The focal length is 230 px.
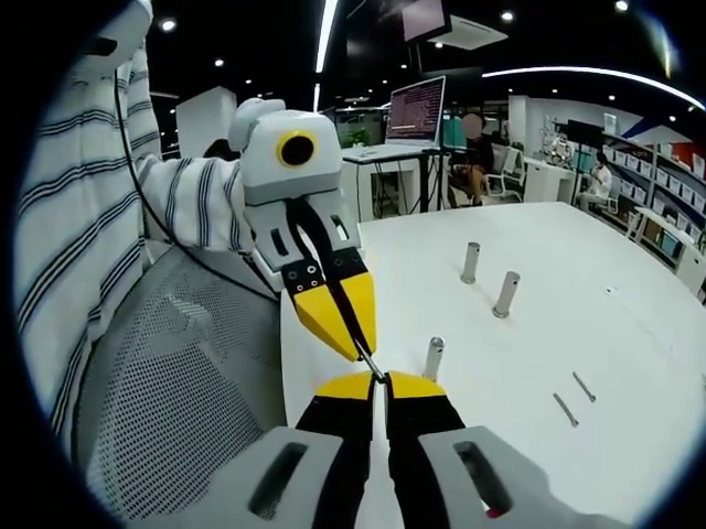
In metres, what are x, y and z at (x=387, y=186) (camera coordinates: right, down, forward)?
(0.217, -0.891, 2.390)

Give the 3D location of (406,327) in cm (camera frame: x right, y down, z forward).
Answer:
(4.9, 7.3, 28.8)

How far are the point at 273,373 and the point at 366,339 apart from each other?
0.204 metres

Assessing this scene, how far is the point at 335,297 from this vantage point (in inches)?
5.60

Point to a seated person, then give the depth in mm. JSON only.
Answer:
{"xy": [483, 166], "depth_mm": 1890}

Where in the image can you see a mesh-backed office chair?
(181,365)

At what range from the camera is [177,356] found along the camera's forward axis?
14.7 centimetres

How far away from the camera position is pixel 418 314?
12.01 inches

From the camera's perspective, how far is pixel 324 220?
16.2cm

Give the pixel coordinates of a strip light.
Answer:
[325,33]

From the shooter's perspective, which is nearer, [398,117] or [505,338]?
[505,338]

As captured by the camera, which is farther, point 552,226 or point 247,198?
point 552,226

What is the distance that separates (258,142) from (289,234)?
0.066 m

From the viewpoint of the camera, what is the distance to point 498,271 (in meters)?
0.373

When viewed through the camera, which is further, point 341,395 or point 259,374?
point 259,374

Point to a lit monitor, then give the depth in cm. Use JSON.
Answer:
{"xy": [415, 109], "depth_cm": 64.7}

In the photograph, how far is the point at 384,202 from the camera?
242.3 cm

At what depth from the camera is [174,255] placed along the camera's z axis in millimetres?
204

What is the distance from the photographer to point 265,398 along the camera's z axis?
0.717 feet

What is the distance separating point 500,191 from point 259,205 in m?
2.580

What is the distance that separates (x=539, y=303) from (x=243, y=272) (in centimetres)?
45.4
